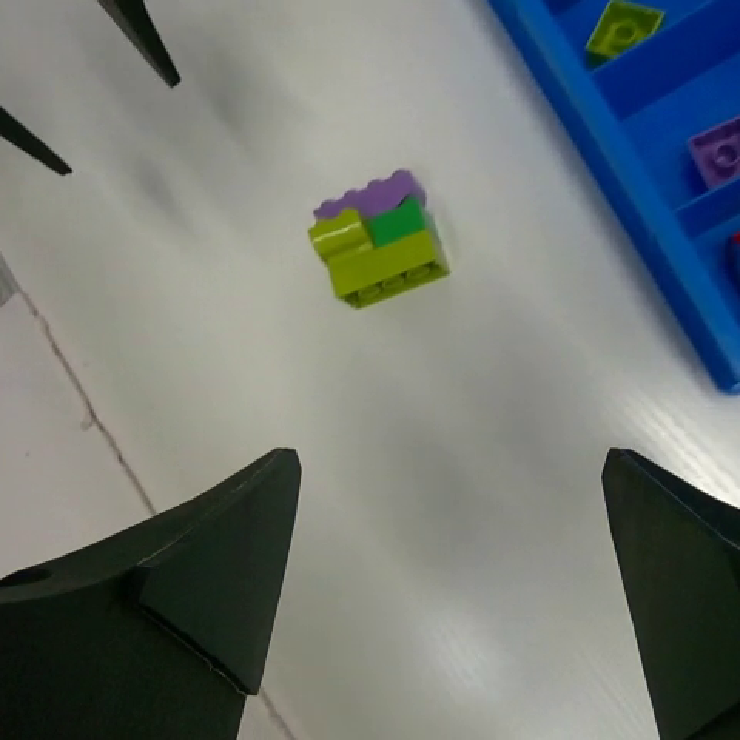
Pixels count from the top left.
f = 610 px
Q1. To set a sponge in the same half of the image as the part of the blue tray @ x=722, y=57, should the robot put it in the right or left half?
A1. Right.

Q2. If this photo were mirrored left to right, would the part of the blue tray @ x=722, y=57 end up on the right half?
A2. No.

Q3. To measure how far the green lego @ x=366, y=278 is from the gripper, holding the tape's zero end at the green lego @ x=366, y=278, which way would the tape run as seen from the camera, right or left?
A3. Right.

